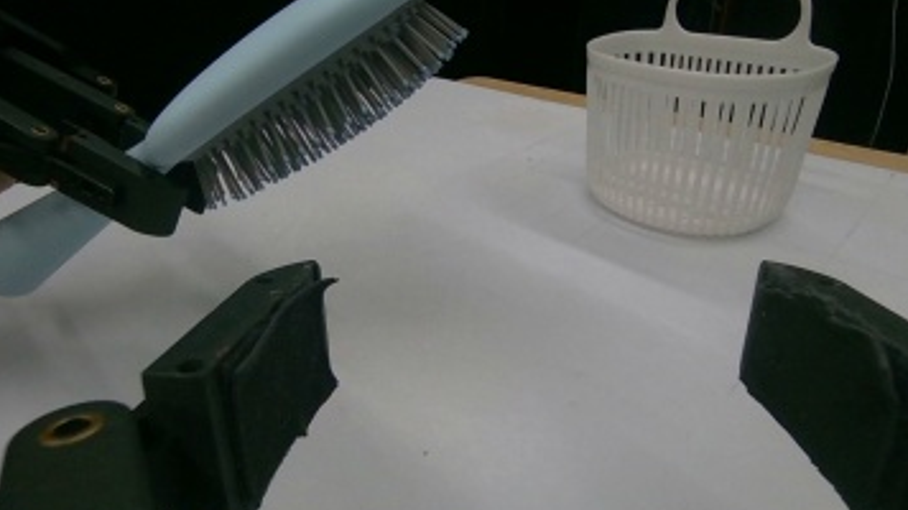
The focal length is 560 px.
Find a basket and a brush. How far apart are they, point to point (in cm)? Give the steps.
Basket: pixel (705, 103), depth ≈ 27.3 cm
Brush: pixel (314, 77), depth ≈ 17.3 cm
Gap in the image plane ≈ 16.3 cm
Depth gap = 27.3 - 17.3 = 10.0 cm
Straight-line distance = √(gap in the image plane² + depth gap²) = √(16.3² + 10.0²) = 19.1 cm
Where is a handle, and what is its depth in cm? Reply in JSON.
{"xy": [797, 36], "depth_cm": 30.8}
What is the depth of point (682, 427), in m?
0.205
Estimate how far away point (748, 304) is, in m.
0.266
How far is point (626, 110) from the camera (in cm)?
30.5
